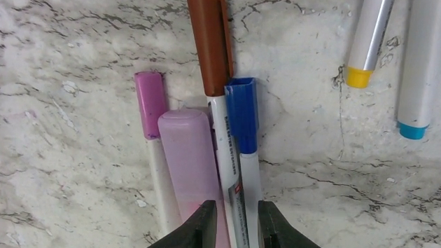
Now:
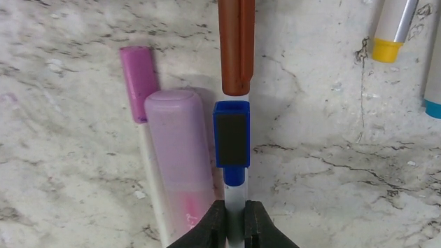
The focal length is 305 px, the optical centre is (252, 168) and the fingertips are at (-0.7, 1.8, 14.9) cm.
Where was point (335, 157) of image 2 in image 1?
[319, 173]
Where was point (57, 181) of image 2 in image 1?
[68, 189]
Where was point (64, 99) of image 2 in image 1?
[76, 115]
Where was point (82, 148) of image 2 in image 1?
[91, 159]
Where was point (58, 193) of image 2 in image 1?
[68, 200]
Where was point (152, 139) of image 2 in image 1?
[165, 153]
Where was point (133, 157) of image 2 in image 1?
[135, 168]
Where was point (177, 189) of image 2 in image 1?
[186, 199]
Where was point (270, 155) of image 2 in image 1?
[259, 169]
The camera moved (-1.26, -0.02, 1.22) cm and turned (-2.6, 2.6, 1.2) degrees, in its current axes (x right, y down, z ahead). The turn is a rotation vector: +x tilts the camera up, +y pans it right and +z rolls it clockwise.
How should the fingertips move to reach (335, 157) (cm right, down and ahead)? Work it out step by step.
Same point in image 1: (319, 173)
Lens distortion: small
Corrected for the turn = (319, 173) rotated by (2.6, -2.6, -1.2) degrees = (305, 158)
Shift in x = 305 − 335 = -30 px
Pixels from centre = 305 − 252 = 53 px
Depth = (focal length × move right − pixels from centre × move ahead) / shift = (305 × (-1.26) − 53 × 1.22) / (-30) = (-384.3 − 64.66) / (-30) = -448.96 / (-30) = 15.0 cm
Right of the camera = (x − centre x) × depth / focal length = (335 − 252) × 15.0 / 305 = 4.1 cm
Down from the camera = (y − centre y) × depth / focal length = (157 − 168) × 15.0 / 305 = -0.5 cm
Offset = (right, down, depth) − fingertips = (4.1, -0.5, 15.0) − (-0.7, 1.8, 14.9) = (4.8, -2.3, 0.1) cm
Between the fingers? no
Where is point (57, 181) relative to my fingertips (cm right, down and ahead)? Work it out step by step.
Same point in image 1: (68, 189)
Lens distortion: small
Corrected for the turn = (68, 189) rotated by (2.6, -2.6, -1.2) degrees = (49, 180)
Shift in x = 49 − 57 = -8 px, too small to triangulate
Estimated depth ≈ 17.0 cm
Right of the camera = (x − centre x) × depth / focal length = (57 − 252) × 17.0 / 305 = -10.9 cm
Down from the camera = (y − centre y) × depth / focal length = (181 − 168) × 17.0 / 305 = 0.7 cm
Offset = (right, down, depth) − fingertips = (-10.9, 0.7, 17.0) − (-0.7, 1.8, 14.9) = (-10.2, -1.1, 2.1) cm
Between the fingers? no
